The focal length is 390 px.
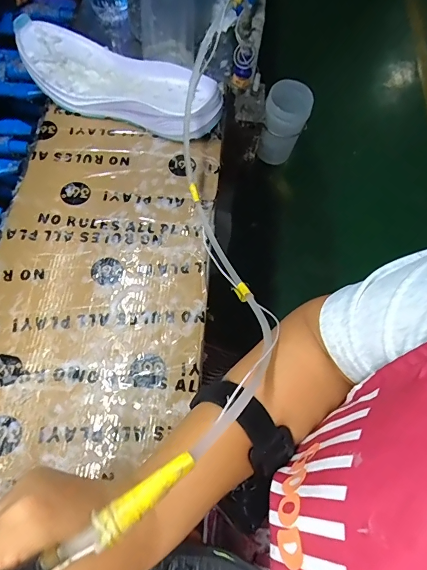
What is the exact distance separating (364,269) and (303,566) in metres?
1.42

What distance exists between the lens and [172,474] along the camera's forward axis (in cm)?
17.8

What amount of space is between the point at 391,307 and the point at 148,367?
239 mm

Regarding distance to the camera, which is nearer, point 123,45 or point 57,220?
point 57,220

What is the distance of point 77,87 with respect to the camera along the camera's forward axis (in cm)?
49.8

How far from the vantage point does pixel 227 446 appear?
0.811 feet

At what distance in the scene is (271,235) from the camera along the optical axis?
138.4 centimetres

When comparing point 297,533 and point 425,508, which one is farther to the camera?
point 297,533

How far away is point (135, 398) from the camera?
371 mm

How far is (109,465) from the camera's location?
1.135ft

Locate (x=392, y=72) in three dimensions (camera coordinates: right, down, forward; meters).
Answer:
(0.972, -1.153, 2.094)

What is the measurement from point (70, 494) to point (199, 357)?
20.2cm

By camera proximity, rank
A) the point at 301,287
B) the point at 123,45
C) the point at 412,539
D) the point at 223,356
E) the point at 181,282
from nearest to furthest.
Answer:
1. the point at 412,539
2. the point at 181,282
3. the point at 123,45
4. the point at 223,356
5. the point at 301,287

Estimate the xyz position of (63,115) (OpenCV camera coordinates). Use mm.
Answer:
(-197, -222, 506)

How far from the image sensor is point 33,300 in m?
0.40

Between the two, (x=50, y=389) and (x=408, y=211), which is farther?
(x=408, y=211)

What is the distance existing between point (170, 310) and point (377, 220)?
4.866 feet

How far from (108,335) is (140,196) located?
0.17m

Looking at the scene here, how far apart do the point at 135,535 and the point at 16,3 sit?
2.569 ft

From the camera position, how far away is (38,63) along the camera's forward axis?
498 mm

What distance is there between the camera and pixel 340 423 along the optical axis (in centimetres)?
24.3

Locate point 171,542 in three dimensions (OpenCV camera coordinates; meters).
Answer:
(-0.023, 0.144, 0.215)

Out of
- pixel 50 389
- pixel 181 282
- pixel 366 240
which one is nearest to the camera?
pixel 50 389
